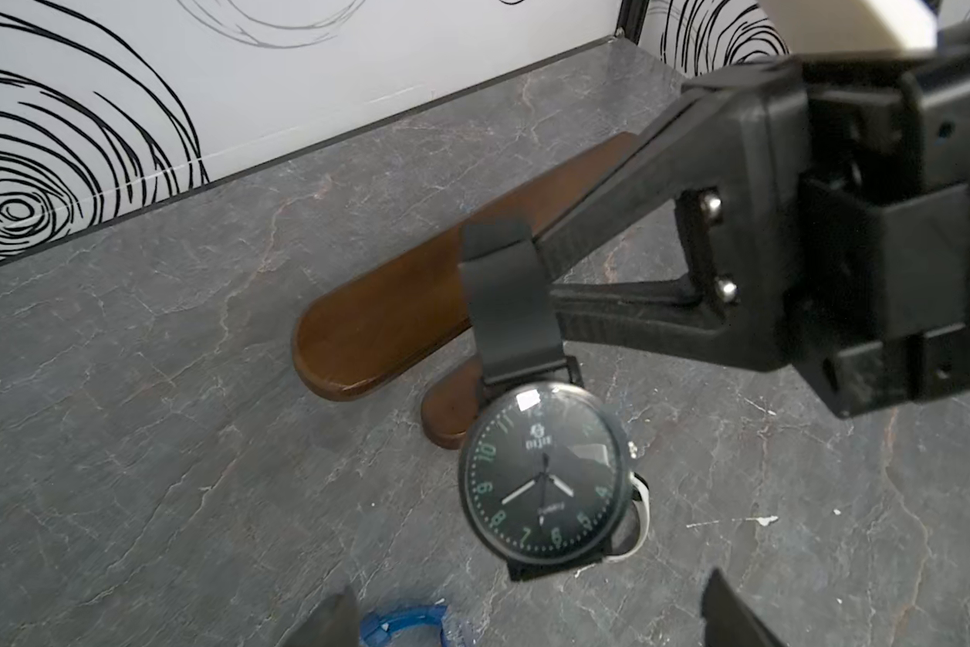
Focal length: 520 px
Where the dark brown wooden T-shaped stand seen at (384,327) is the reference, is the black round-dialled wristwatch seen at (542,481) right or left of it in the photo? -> Right
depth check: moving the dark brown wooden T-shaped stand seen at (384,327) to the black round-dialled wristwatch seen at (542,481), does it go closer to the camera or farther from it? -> Closer
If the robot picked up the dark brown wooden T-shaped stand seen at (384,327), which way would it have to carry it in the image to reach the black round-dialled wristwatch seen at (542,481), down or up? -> Down
